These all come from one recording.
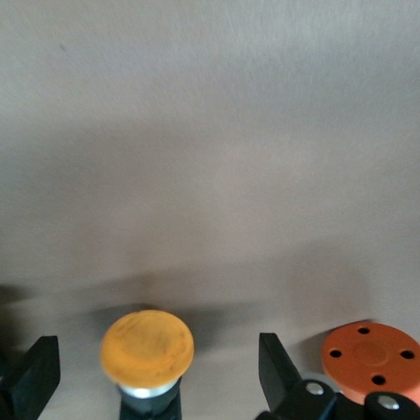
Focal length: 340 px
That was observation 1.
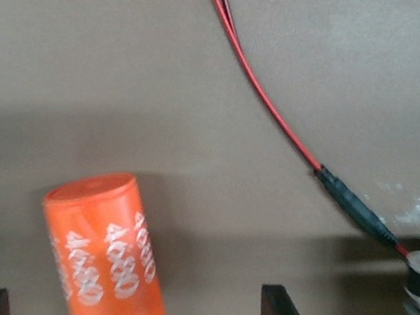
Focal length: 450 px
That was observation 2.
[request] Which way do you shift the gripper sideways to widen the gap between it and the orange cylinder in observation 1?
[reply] Left
